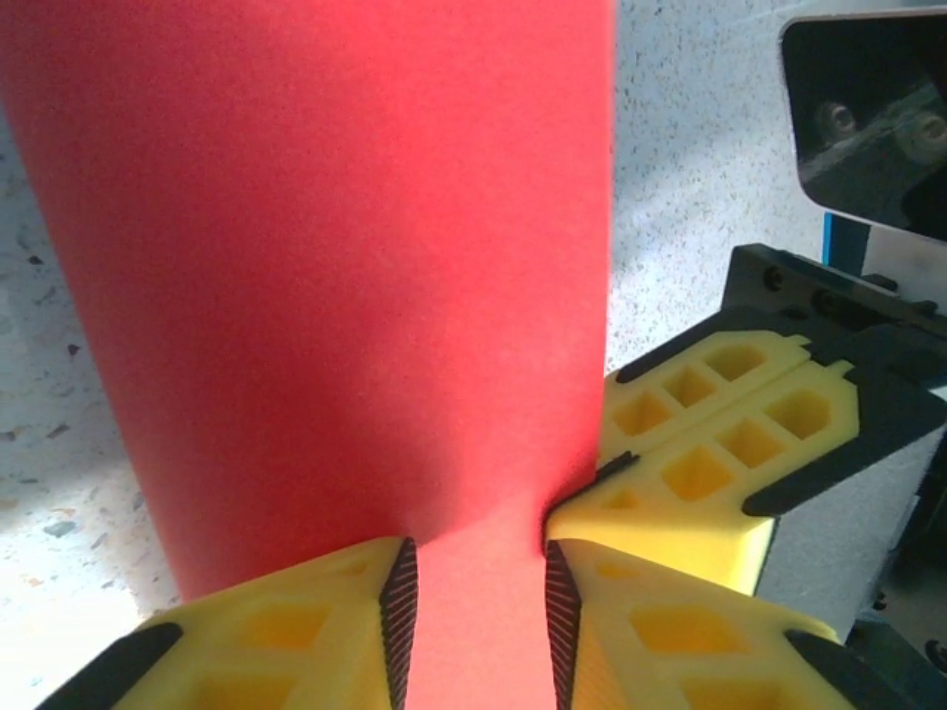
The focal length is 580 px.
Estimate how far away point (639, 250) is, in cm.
24.8
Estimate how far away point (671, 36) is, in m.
0.243
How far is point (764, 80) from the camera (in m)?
0.338
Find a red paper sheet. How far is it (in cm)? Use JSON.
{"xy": [327, 210], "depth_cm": 7.5}
